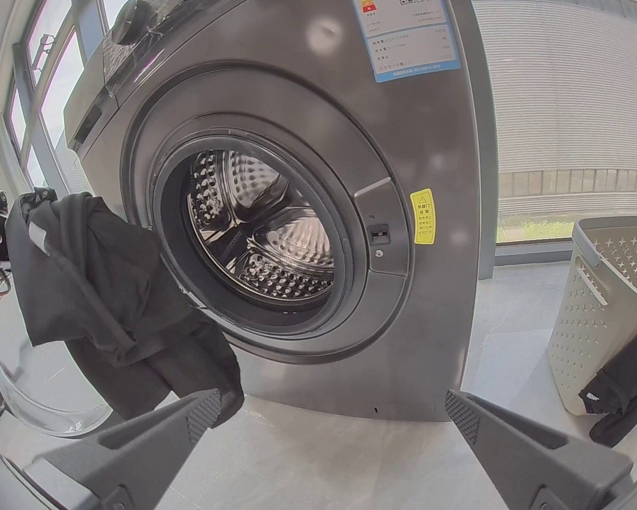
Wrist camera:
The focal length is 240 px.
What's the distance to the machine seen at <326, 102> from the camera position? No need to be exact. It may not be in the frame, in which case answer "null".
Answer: Roughly 7 in.
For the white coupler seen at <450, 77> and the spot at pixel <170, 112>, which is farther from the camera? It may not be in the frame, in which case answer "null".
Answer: null
